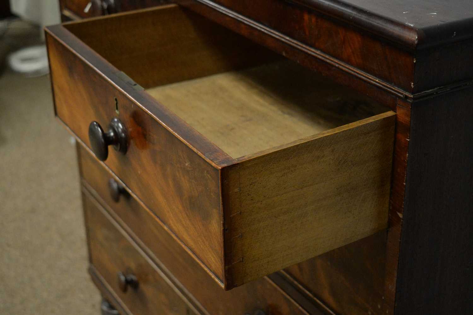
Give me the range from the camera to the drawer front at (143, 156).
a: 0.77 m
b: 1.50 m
b
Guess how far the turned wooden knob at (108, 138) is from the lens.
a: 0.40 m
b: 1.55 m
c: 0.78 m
b
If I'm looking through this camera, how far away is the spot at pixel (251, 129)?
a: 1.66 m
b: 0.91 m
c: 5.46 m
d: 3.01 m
a
